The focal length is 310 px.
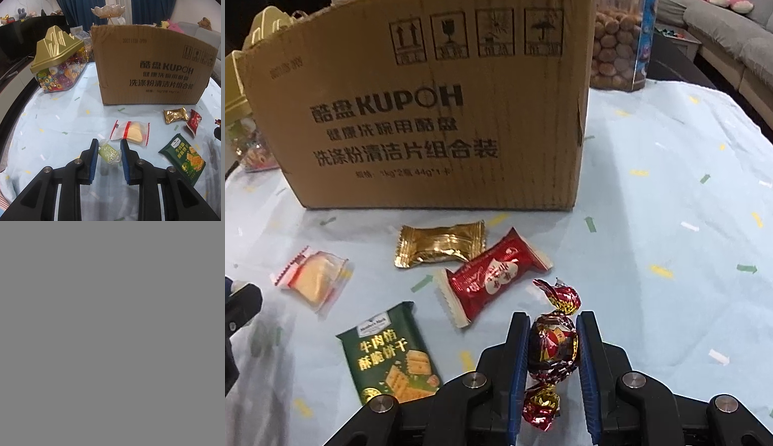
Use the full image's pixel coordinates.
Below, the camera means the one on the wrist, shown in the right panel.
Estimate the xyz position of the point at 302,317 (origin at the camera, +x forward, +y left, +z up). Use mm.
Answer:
(175, 138, -61)

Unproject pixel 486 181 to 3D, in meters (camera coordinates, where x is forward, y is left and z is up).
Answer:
(0.195, 0.008, 0.026)

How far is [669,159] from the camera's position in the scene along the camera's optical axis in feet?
0.78

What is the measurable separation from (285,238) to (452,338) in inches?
7.31

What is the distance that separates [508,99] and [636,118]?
19.8cm

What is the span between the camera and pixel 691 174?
0.728 ft

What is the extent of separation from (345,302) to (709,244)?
0.25m

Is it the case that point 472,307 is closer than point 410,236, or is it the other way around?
point 472,307

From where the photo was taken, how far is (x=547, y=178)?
18.6cm

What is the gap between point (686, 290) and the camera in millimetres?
156

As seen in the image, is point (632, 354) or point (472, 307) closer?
point (632, 354)

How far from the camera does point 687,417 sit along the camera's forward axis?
57 millimetres

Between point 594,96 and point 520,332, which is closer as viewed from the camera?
point 520,332

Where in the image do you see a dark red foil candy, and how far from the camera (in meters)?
(553,346), 0.104 meters

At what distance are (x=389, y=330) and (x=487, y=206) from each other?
0.342 ft

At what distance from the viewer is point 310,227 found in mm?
231

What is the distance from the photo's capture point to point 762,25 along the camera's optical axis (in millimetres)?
1111

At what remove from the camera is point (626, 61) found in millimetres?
302
